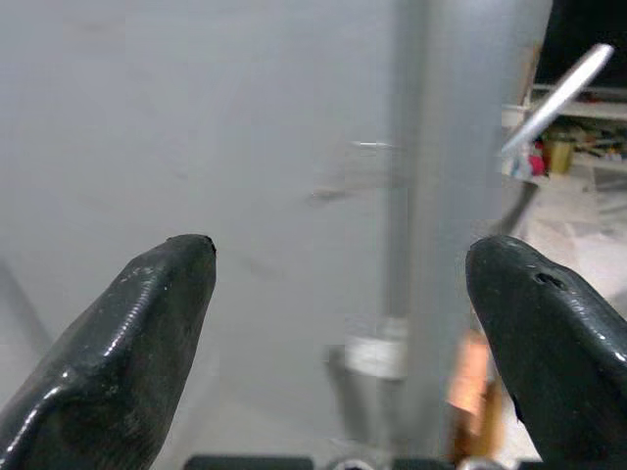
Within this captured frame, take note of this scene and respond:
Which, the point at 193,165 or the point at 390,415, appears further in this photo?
the point at 390,415

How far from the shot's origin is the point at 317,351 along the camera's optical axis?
27.8 centimetres

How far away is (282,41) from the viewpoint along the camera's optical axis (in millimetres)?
176

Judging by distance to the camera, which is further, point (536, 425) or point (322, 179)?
point (322, 179)

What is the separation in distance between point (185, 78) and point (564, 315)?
0.20 m

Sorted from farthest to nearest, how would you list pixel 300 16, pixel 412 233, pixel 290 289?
pixel 290 289
pixel 412 233
pixel 300 16

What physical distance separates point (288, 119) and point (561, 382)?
0.16 metres

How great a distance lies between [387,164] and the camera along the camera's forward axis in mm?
189

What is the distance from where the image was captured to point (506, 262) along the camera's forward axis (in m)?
0.09

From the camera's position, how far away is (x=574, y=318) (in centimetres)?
6.6

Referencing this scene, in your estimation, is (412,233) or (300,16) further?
(412,233)

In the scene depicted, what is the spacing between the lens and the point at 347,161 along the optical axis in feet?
0.64

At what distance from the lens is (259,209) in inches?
9.11

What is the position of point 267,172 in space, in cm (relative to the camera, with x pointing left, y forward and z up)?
(2.5, 21.6, 3.2)

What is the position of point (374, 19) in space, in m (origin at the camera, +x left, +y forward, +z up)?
(-0.024, 0.159, 0.085)

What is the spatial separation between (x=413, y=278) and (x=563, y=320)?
15.4 cm

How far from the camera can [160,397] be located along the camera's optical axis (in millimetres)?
70

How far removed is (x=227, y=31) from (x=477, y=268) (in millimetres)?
154

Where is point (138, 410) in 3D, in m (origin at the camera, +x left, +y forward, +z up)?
(0.028, 0.063, -0.028)

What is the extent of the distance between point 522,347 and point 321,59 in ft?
0.46

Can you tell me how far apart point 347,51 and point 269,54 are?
3.7cm

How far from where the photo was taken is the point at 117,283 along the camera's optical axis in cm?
7.2

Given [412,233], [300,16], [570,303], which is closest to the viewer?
[570,303]
